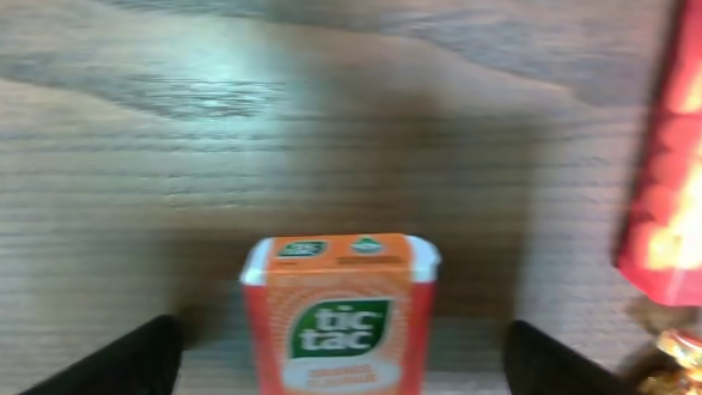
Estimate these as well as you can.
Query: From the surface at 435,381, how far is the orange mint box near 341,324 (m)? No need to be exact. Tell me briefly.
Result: Looks like 0.04 m.
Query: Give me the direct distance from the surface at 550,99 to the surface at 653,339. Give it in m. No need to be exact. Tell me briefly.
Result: approx 0.07 m
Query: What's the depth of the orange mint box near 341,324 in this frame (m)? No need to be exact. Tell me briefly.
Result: About 0.08 m.
